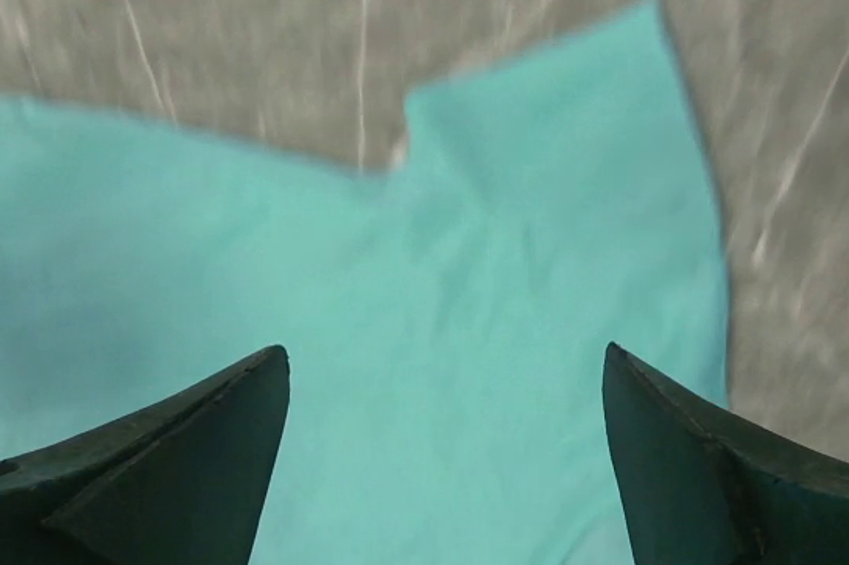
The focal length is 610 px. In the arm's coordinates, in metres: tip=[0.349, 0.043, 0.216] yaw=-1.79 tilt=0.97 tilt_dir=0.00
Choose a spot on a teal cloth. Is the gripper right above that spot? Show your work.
Teal cloth: at (446, 298)
Going straight down, the gripper lands at: (569, 340)
Gap right in the image ≈ -0.074 m
Gap up in the image ≈ 0.024 m
Image right, in the arm's axes = (cos(yaw), sin(yaw)) = (cos(-1.79), sin(-1.79)) = (-0.217, -0.976)
Image up, in the arm's axes = (-sin(yaw), cos(yaw)) = (0.976, -0.217)
Move = gap right × image right + gap up × image up = -0.074 × (-0.217, -0.976) + 0.024 × (0.976, -0.217) = (0.039, 0.067) m
Target = tip + move = (0.349, 0.043) + (0.039, 0.067) = (0.388, 0.110) m
Length of the move = √(0.039² + 0.067²) = 0.078 m
Lined up (within 0.02 m)? 0.078 ≥ 0.02, so no
